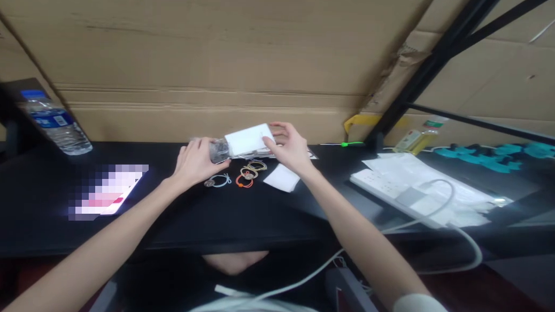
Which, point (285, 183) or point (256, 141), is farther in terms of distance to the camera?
point (285, 183)

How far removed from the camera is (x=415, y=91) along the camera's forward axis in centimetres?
54.7

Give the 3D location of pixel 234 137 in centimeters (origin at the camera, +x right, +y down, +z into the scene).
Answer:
(-10.1, -5.9, 37.4)

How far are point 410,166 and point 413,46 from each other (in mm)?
429

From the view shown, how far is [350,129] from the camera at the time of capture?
659mm

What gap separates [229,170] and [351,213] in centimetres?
28.4

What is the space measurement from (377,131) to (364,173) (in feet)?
0.928

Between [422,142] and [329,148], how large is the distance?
11.98 inches

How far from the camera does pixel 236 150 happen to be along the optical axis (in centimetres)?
38.1

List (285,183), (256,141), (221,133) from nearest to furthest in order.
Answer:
(256,141)
(285,183)
(221,133)

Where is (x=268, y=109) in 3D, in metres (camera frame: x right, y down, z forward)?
(-0.031, -0.199, 0.515)

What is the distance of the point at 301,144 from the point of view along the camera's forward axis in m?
0.345

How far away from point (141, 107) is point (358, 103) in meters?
0.715

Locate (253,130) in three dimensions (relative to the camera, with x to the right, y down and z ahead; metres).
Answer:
(-0.056, -0.078, 0.371)

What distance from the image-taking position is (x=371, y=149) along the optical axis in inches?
26.71

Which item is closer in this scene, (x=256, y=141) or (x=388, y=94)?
(x=256, y=141)

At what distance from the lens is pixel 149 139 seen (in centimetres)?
48.3

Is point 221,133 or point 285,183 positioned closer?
point 285,183

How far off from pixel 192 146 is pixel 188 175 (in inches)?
3.33

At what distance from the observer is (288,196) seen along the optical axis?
0.409 metres

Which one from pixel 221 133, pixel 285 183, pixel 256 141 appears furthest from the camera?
pixel 221 133

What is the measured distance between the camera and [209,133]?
51.4 cm

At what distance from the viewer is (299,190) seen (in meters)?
0.422
